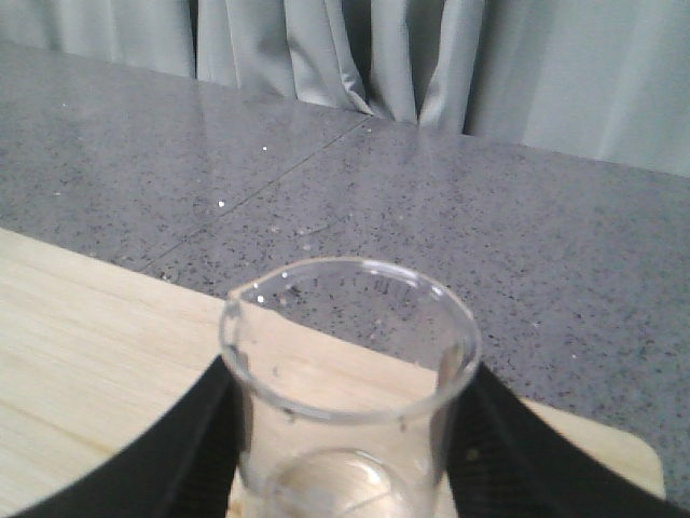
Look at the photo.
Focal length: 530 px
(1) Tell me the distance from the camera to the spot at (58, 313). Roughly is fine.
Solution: About 7 inches.
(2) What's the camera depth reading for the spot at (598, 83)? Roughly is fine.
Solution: I'd say 17 inches.
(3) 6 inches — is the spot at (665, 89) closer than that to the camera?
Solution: No
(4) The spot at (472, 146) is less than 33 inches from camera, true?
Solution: Yes
